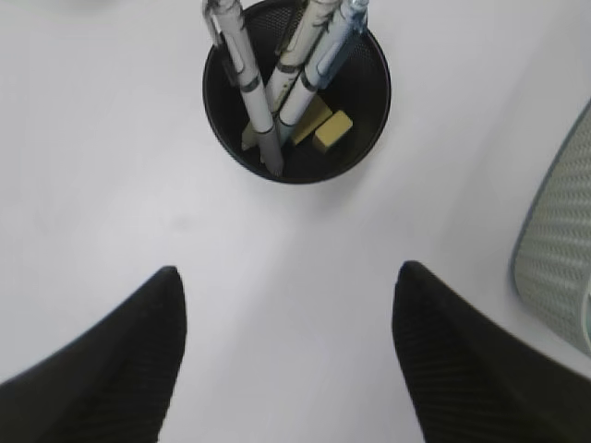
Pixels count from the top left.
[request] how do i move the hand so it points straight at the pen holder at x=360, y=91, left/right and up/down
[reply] right: 0.038 m, up: 0.029 m
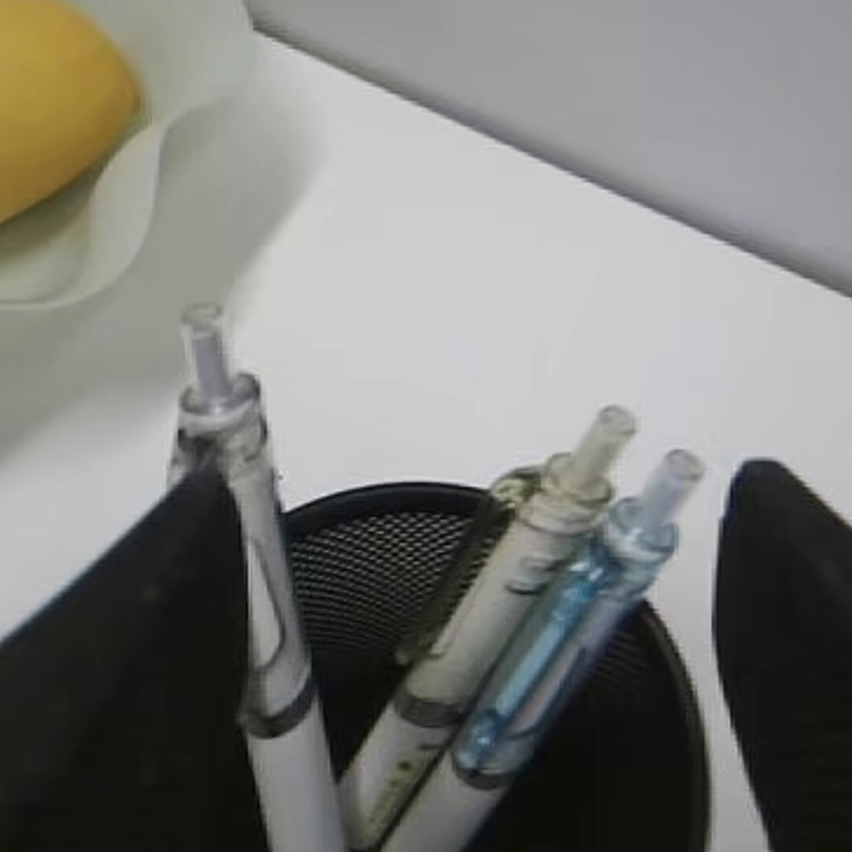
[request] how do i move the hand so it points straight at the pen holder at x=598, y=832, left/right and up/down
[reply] right: 0.018 m, down: 0.084 m
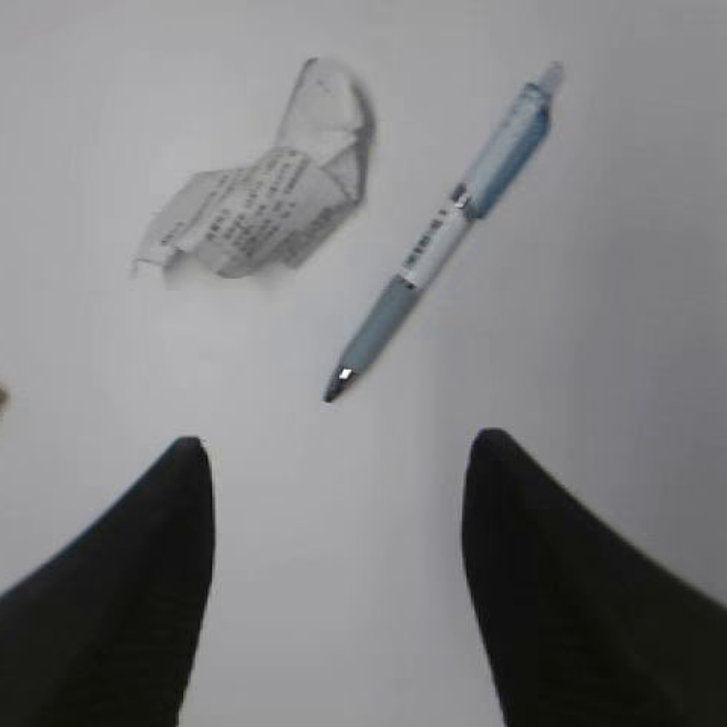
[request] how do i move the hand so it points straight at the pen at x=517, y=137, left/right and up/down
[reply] right: 0.064 m, up: 0.029 m
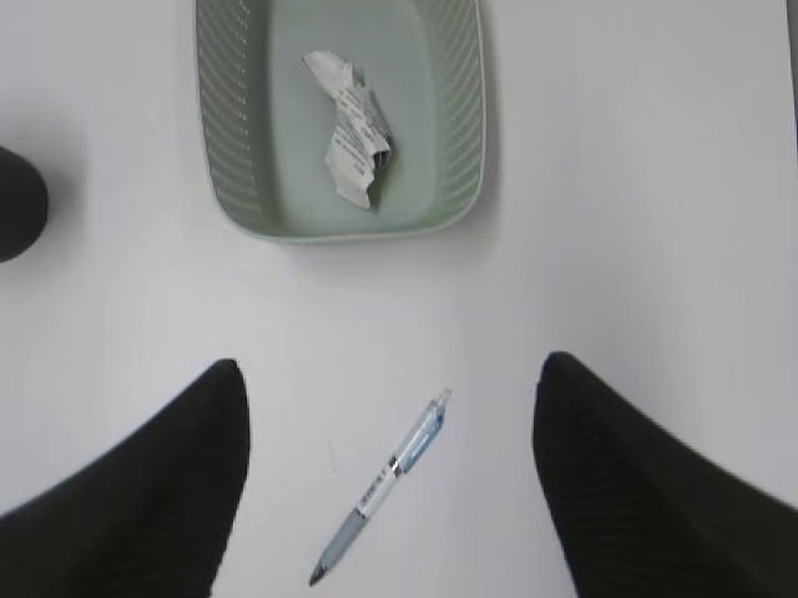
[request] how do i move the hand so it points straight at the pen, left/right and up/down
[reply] right: 0.024 m, down: 0.177 m
